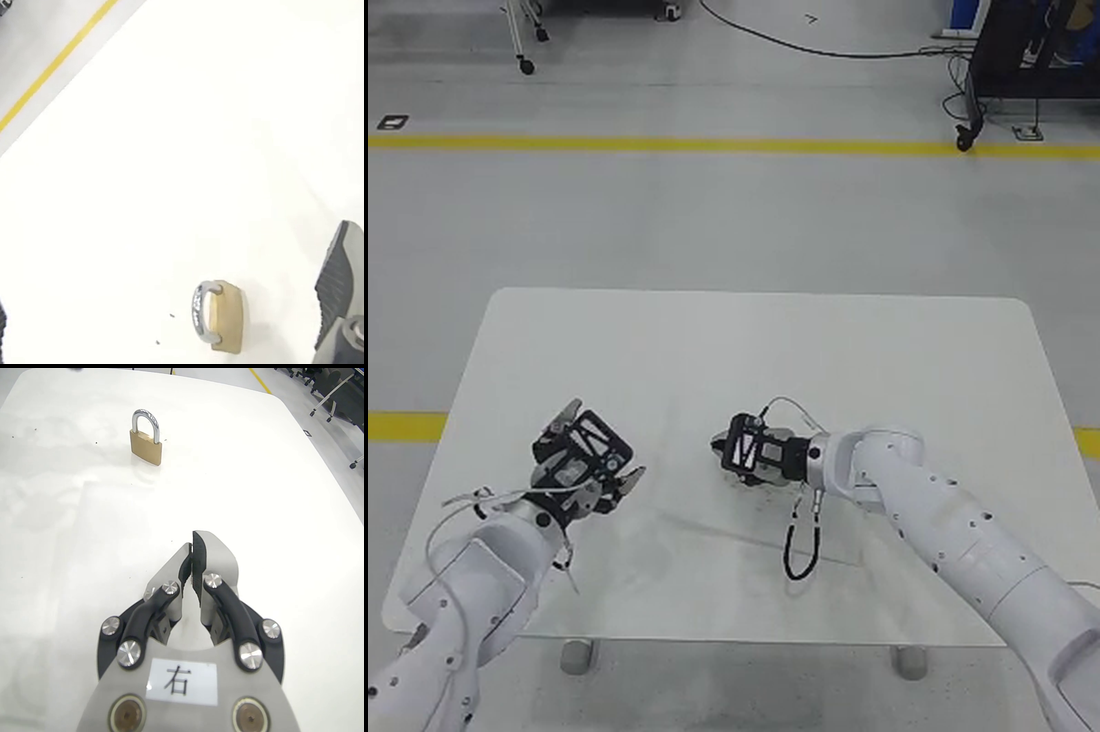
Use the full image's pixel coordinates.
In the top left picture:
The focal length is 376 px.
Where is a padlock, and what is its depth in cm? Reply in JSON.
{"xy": [222, 316], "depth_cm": 24.5}
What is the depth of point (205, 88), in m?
0.36
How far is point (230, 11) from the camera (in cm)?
37.6
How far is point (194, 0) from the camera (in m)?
0.41
